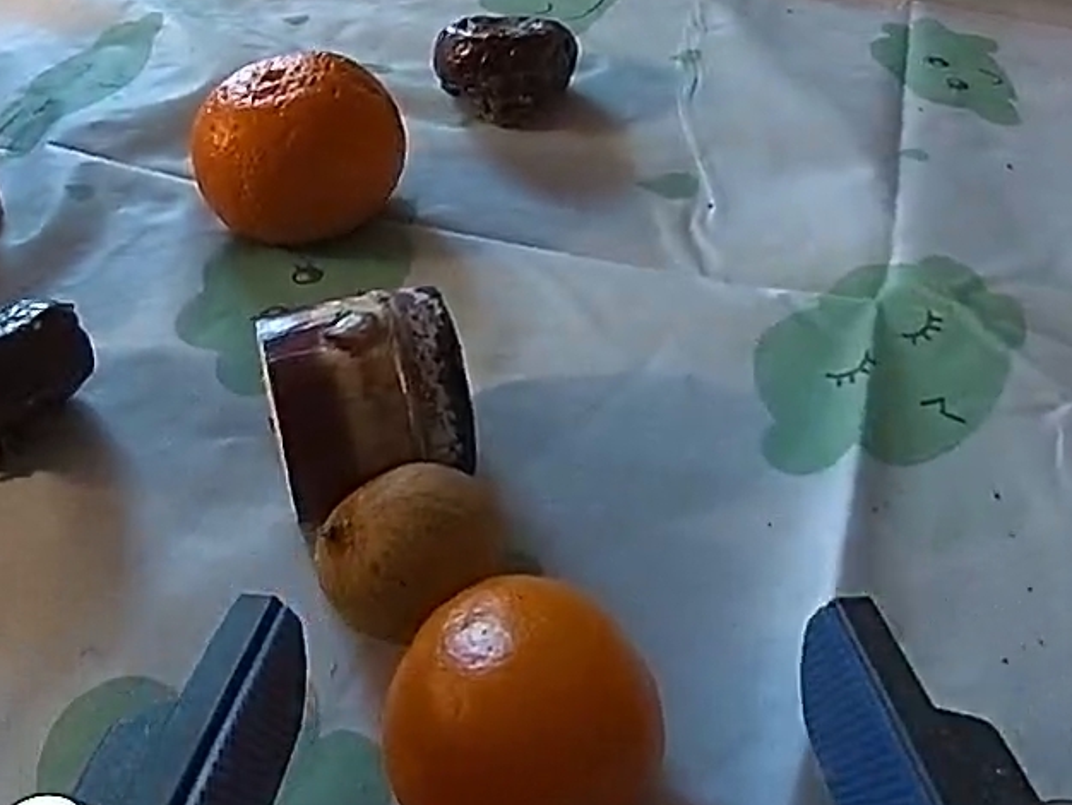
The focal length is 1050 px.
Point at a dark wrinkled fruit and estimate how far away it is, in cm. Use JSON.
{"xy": [500, 62], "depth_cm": 25.4}
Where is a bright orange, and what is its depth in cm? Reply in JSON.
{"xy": [519, 713], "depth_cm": 11.1}
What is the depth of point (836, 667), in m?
0.106
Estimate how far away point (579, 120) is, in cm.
26.5
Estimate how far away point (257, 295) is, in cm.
21.2
